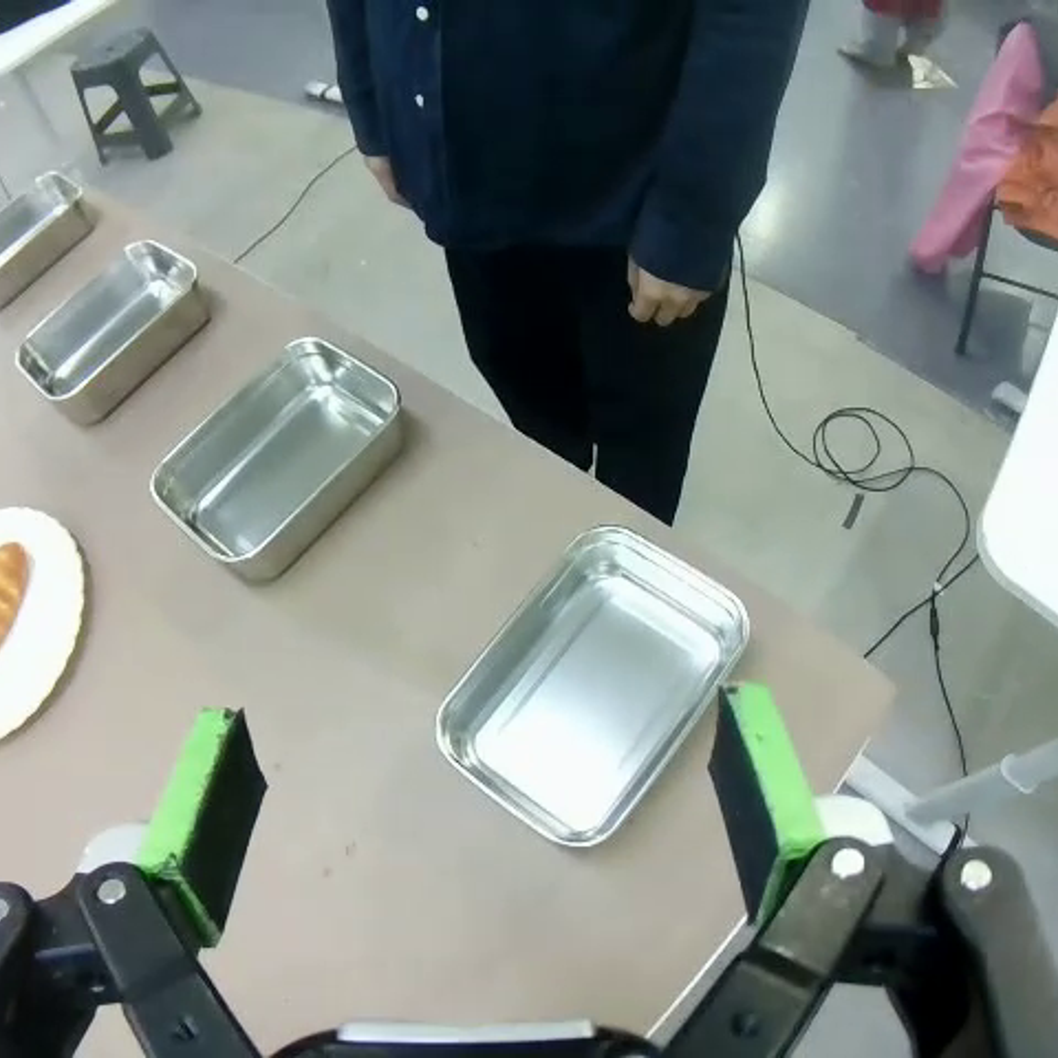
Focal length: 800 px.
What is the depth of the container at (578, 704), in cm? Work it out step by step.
Physical size: about 18.5 cm
Opposite edges: (501, 804), (684, 564)
Size in the image = sqrt((684 - 501)^2 + (804 - 564)^2) = 302 px
Distance = focal length * physical size / size in the image = 800 * 18.5 / 302 = 49.0 cm
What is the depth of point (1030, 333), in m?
1.55
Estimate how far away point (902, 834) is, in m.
1.12
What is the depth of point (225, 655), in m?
0.56
